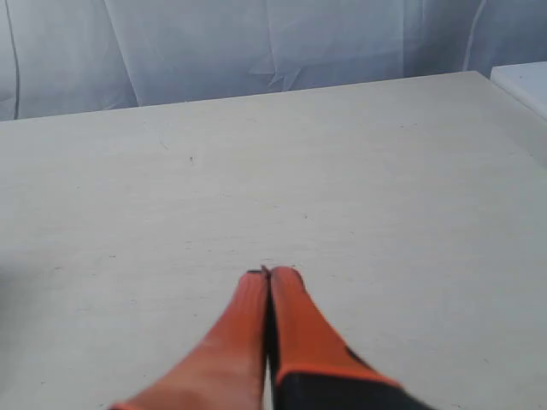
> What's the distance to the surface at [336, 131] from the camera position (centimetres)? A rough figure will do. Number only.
55
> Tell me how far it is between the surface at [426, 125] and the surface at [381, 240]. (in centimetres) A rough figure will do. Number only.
23
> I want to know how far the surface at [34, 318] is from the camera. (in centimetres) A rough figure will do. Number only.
34
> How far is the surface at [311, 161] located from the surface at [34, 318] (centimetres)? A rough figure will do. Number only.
32
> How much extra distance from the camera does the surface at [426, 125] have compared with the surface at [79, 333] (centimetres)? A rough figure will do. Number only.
22
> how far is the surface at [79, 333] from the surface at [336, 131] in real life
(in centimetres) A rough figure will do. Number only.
37
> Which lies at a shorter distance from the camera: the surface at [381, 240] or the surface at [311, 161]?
surface at [381, 240]
